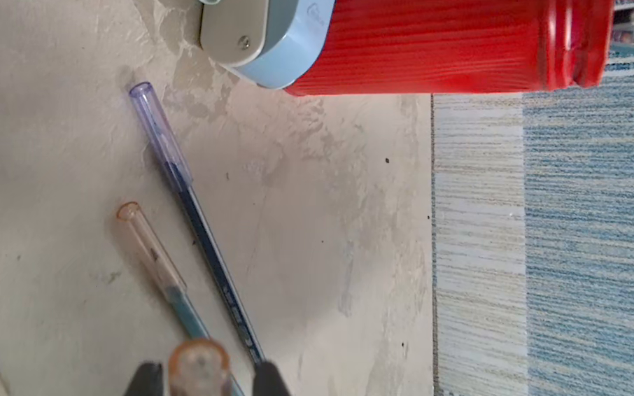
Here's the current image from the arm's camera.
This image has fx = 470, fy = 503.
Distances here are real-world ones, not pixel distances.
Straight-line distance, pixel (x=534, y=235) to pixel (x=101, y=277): 647 millimetres.
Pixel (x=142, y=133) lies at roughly 176 millimetres from the camera.
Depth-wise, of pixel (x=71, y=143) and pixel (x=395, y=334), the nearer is pixel (x=71, y=143).
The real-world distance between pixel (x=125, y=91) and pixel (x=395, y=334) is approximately 421 millimetres.
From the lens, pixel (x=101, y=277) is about 163 millimetres away.
